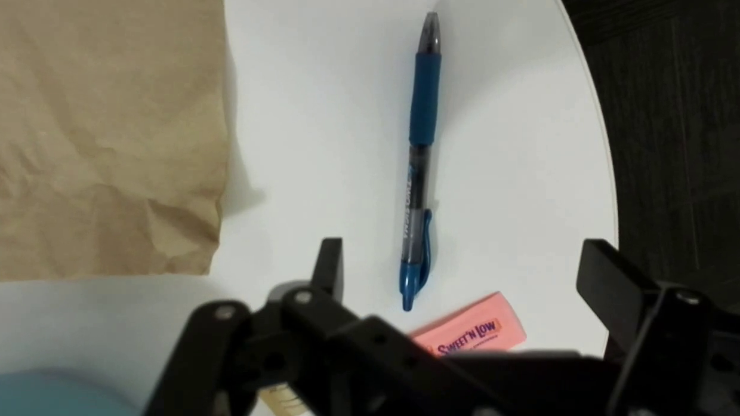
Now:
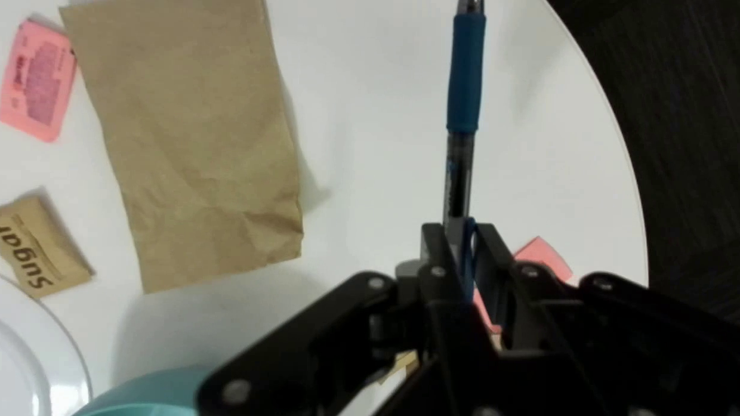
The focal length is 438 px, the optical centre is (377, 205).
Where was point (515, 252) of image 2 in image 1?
[466, 306]
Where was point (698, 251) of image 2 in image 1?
hidden
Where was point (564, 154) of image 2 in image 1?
[547, 207]
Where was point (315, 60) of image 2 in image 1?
[275, 29]
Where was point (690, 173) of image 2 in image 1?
[636, 214]
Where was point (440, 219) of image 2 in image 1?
[390, 252]
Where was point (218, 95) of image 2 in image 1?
[135, 43]
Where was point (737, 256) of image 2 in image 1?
hidden
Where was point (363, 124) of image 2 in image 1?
[320, 123]
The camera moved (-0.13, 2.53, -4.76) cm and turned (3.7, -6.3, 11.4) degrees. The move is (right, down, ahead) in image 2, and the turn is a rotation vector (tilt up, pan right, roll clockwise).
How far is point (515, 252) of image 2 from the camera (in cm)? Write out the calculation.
Match in image 1: (466, 306)
Lens distortion: small
With the camera's turn undone = (466, 306) rotated by (-3.7, 6.3, -11.4) degrees = (541, 314)
Shift in y = 314 - 252 = 62 px
Pixels from centre = 314 - 205 = 109 px
Depth = (focal length * move down - pixels from centre * move ahead) / shift = (438 * 2.53 - 109 * (-4.76)) / 62 = (1108.14 - (-518.84)) / 62 = 1626.98 / 62 = 26.2 cm
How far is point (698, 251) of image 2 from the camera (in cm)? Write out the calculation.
Match in image 1: hidden, so can't triangulate
Depth by eye ~ 106.4 cm
